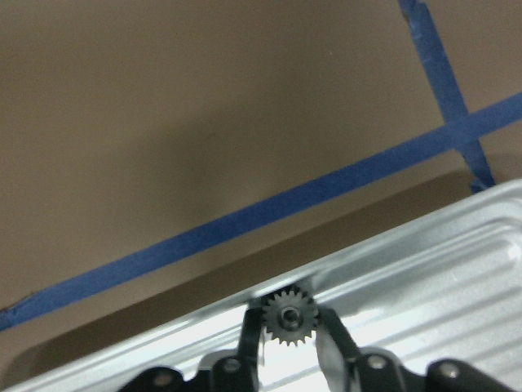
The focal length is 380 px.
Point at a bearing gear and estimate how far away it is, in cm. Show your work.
Pixel: (290, 310)
Edges: (283, 290), (298, 341)
Apparent size = √((298 - 283)² + (341 - 290)²) = 53 px
Actual size ≈ 2.0 cm
Distance from the camera = focal length · actual size / apparent size = 380 · 2.0 / 53 = 14.3 cm
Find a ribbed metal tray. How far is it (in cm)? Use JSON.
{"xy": [426, 291], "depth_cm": 15.7}
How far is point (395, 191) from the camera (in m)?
0.156
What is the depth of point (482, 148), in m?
0.154
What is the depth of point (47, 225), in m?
0.164
